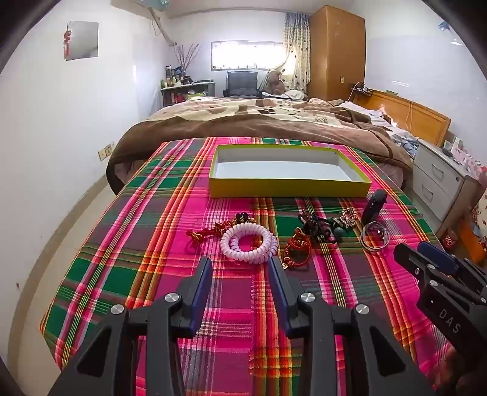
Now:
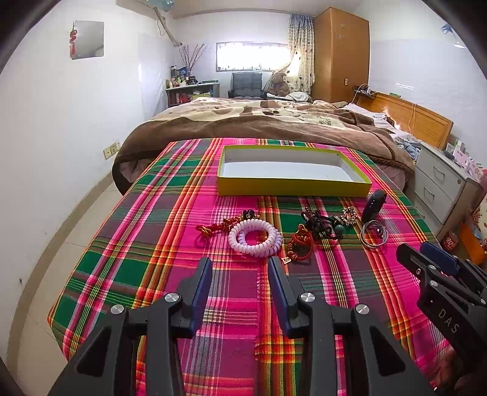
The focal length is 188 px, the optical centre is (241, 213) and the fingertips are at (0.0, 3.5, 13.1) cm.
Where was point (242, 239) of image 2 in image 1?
[235, 245]
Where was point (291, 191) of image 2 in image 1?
[287, 192]
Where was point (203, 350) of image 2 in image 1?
[195, 364]
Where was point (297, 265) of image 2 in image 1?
[294, 272]
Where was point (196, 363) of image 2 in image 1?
[187, 377]
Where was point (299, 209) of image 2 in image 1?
[296, 211]
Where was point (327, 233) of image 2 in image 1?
[326, 236]
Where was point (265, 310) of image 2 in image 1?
[260, 321]
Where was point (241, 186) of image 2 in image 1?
[234, 187]
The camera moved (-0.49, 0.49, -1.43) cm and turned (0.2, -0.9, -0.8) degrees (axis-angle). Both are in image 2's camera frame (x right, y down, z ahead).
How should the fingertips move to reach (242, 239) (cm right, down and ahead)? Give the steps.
Same point in image 1: (235, 245)
Lens distortion: small
Corrected for the turn = (235, 245) rotated by (-0.2, 0.9, 0.8) degrees = (238, 246)
Parallax in y = 246 - 239 = 7 px, too small to triangulate
Depth: about 21.9 cm
Right of the camera = (x - centre x) * depth / focal length = (242 - 241) * 21.9 / 188 = 0.1 cm
Down from the camera = (y - centre y) * depth / focal length = (239 - 213) * 21.9 / 188 = 3.0 cm
Offset = (right, down, depth) - fingertips = (0.1, 3.0, 21.9) - (0.0, 3.5, 13.1) = (0.1, -0.5, 8.8) cm
Between the fingers? no
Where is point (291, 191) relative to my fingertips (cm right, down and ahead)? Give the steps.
Same point in image 1: (287, 192)
Lens distortion: small
Corrected for the turn = (287, 192) rotated by (-0.2, 0.9, 0.8) degrees = (290, 193)
Parallax in y = 193 - 191 = 2 px, too small to triangulate
Depth: about 29.2 cm
Right of the camera: about 8.0 cm
Down from the camera: about -3.4 cm
Offset = (right, down, depth) - fingertips = (8.0, -3.4, 29.2) - (0.0, 3.5, 13.1) = (8.0, -6.9, 16.1) cm
Between the fingers? no
